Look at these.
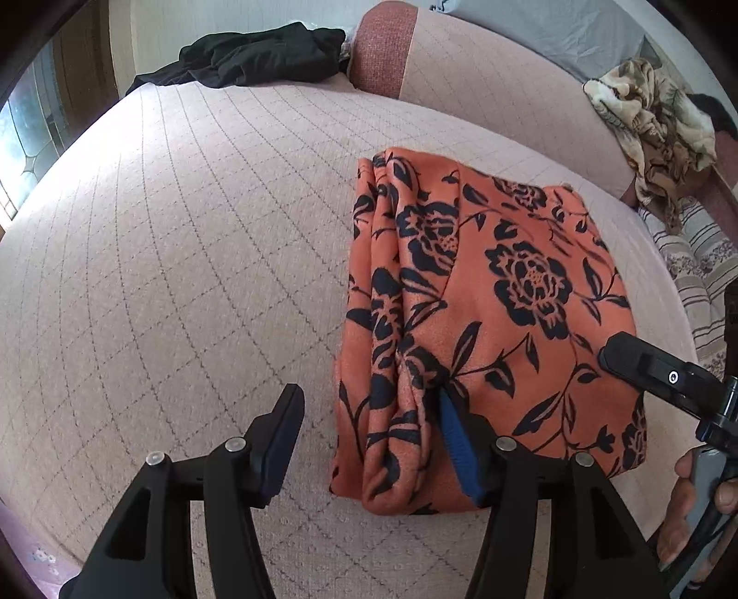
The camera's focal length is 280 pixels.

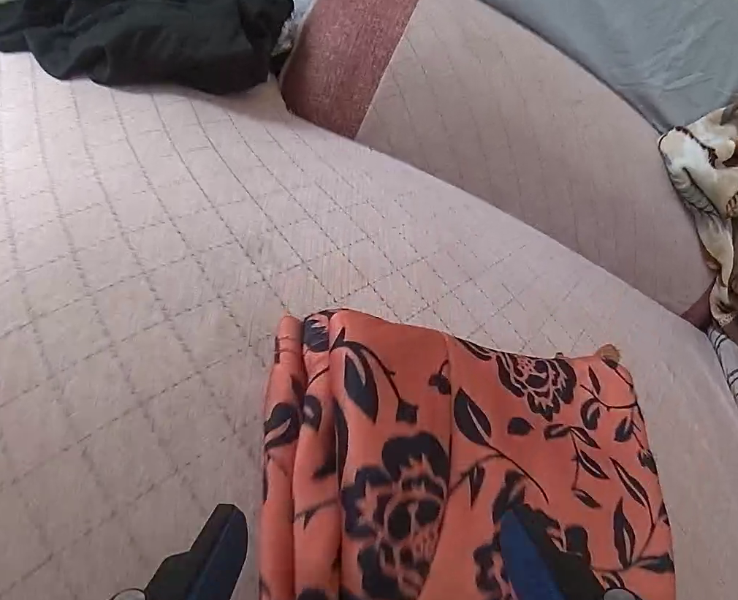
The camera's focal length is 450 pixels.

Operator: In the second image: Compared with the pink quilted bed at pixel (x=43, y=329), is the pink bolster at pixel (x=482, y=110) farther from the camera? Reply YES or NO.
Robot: YES
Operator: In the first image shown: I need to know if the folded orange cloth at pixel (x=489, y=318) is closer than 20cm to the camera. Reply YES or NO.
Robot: YES
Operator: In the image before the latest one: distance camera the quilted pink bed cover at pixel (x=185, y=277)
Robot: Looks like 16.3cm.
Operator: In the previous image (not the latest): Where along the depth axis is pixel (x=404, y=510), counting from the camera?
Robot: Approximately 9.3cm.
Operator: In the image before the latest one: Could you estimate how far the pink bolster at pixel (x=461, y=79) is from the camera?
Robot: It's 36.3cm away.
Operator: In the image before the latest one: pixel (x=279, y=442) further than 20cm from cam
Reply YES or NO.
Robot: NO
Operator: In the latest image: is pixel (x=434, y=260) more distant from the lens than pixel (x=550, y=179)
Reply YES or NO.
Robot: NO
